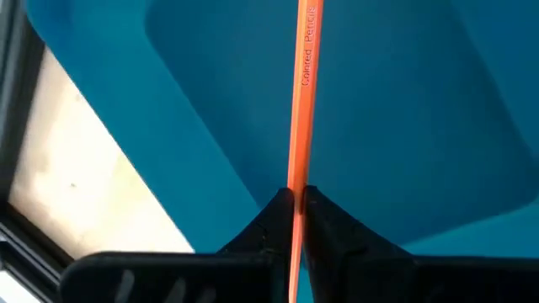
Operator: image from the wrist: is it up or down to get on the orange pencil located at x=301, y=101
Robot: I'd say up.
Operator: I want to know how far the orange pencil located at x=301, y=101 is from the camera. Answer in cm.
Robot: It's 9.3 cm away.
